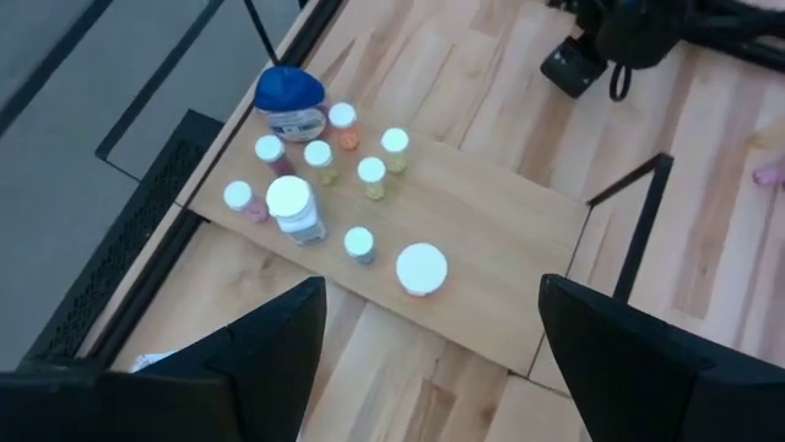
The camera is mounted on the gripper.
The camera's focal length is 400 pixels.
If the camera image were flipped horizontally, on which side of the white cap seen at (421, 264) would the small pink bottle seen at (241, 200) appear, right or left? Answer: right
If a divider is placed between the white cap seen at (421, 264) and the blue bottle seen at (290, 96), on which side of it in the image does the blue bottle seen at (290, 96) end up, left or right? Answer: left
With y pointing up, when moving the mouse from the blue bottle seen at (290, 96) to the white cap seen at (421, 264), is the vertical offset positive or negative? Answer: negative
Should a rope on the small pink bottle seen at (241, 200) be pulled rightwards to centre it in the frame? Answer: yes
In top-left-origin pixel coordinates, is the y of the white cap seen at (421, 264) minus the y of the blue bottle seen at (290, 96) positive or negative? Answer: positive
